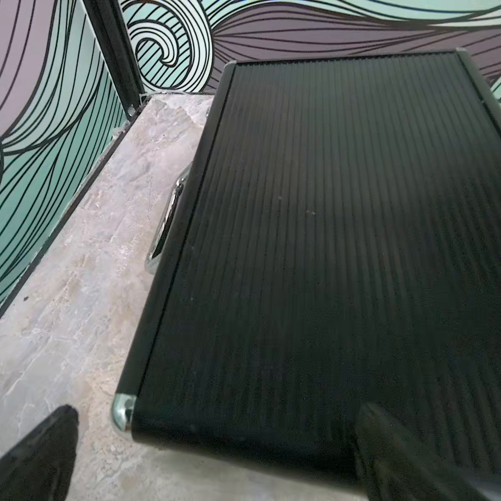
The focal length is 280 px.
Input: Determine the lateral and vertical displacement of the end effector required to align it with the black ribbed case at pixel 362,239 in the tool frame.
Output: Right 8 cm / up 3 cm.
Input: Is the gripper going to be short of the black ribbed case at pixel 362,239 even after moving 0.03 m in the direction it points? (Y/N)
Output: Y.
